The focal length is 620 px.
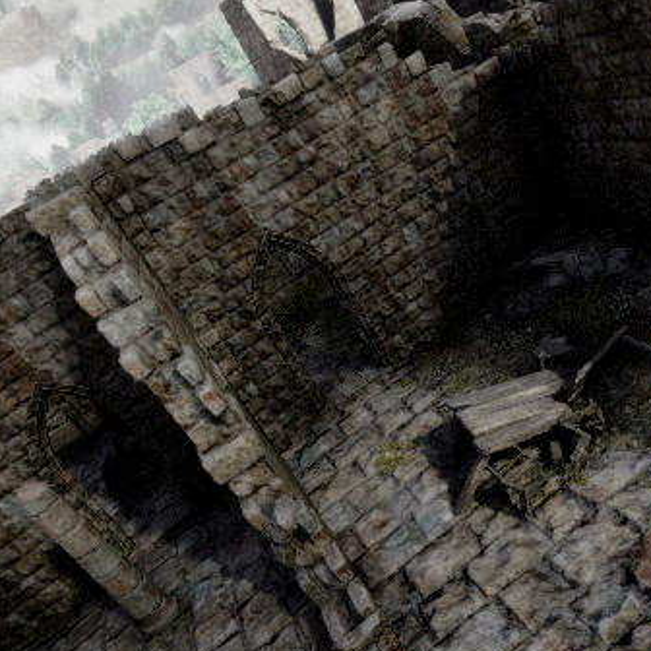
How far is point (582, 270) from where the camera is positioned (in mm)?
12454

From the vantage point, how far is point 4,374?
41.8ft

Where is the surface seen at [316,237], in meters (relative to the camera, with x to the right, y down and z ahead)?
(-0.08, -1.86, 13.77)

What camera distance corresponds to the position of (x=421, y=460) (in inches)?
446

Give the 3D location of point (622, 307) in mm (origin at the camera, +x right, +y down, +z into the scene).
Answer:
(5816, -361, 11344)

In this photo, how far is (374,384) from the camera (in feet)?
48.2

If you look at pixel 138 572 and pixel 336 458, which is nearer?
pixel 138 572

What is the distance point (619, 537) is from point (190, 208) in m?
9.80

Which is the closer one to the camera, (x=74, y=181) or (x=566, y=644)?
(x=566, y=644)

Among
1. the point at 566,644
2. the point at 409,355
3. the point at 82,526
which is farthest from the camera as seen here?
the point at 409,355

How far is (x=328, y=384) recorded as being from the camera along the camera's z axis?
16.1 m

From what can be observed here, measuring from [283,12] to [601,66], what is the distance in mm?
27018

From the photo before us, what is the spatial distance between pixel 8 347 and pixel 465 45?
40.4 feet

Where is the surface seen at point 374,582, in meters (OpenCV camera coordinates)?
(0.80, 3.99, 9.36)

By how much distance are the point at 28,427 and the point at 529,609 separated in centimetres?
1006

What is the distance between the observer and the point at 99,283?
877 centimetres

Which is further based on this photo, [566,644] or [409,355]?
[409,355]

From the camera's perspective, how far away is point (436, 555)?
9091mm

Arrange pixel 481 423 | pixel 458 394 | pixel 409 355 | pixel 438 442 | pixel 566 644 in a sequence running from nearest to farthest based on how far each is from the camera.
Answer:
1. pixel 566 644
2. pixel 481 423
3. pixel 438 442
4. pixel 458 394
5. pixel 409 355

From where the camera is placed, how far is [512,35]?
13.5 m

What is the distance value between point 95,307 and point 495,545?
6.34 m

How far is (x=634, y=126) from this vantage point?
1141 cm

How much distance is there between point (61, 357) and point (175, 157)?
441 centimetres
